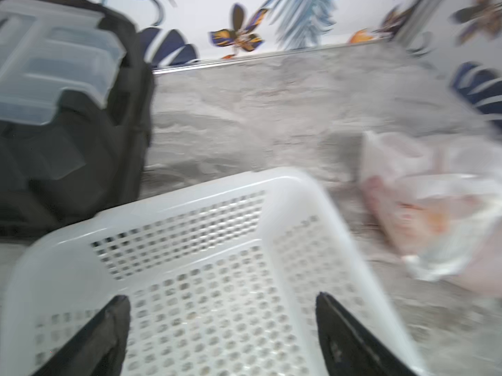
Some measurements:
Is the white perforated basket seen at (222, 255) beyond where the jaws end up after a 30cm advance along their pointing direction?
nope

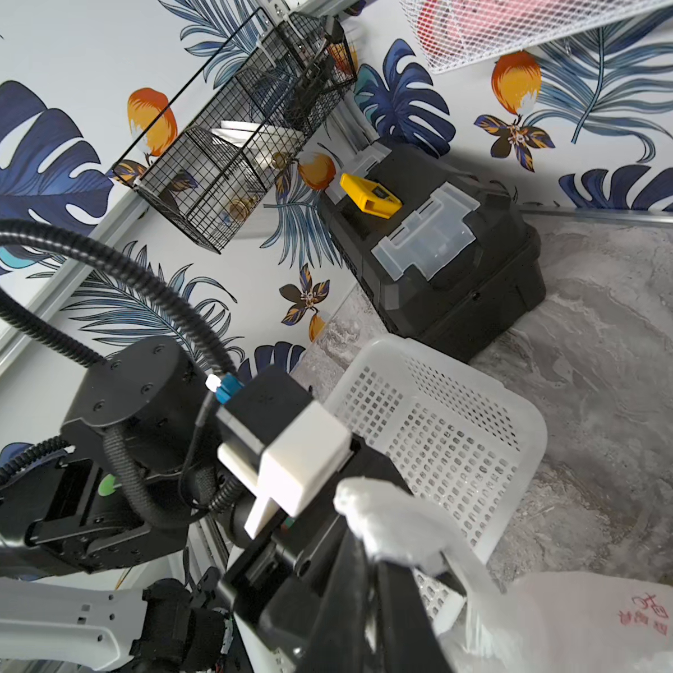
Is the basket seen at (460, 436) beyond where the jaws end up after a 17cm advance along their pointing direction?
yep

